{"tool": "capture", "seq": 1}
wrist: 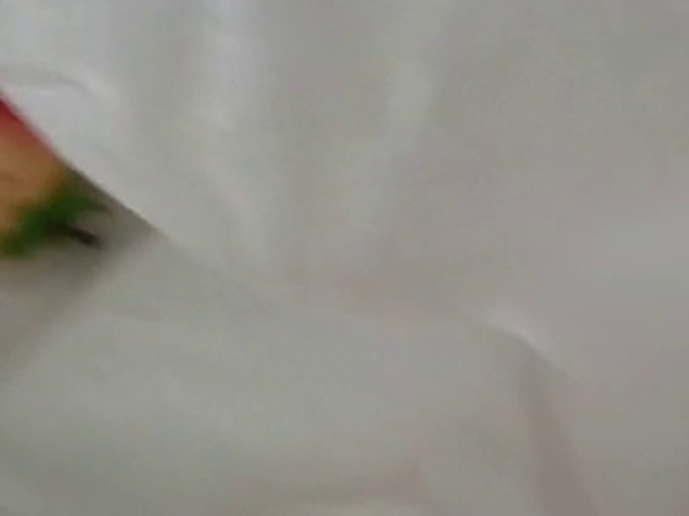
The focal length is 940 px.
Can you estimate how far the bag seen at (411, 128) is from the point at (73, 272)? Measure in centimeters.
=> 20.0 centimetres
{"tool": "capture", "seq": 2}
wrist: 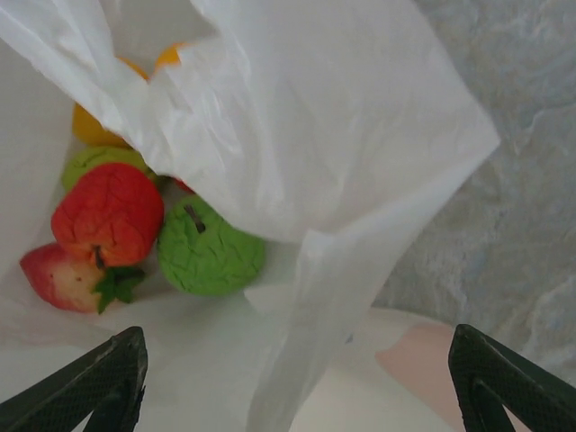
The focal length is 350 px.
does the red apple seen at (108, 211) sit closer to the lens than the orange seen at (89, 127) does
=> yes
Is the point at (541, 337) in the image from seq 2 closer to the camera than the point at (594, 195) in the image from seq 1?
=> no
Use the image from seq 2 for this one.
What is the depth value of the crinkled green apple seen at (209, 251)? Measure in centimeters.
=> 21.1 centimetres
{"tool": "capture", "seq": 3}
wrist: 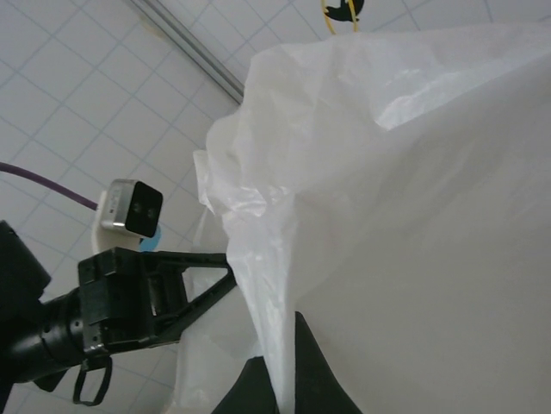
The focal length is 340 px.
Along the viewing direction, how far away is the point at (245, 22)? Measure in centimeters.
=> 58.5 centimetres
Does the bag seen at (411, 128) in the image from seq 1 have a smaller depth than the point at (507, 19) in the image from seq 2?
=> yes
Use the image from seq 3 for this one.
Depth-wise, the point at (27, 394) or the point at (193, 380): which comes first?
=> the point at (193, 380)
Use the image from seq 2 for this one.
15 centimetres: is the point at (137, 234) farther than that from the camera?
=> yes
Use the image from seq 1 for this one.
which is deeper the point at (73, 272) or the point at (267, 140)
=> the point at (73, 272)
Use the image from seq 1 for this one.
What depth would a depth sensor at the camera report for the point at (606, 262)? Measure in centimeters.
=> 15.8 centimetres
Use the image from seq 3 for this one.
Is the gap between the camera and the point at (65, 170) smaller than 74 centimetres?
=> yes
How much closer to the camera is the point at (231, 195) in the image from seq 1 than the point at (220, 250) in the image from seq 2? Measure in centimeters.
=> 6.5 centimetres
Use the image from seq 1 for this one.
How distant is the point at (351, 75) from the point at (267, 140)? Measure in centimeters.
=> 1.6 centimetres
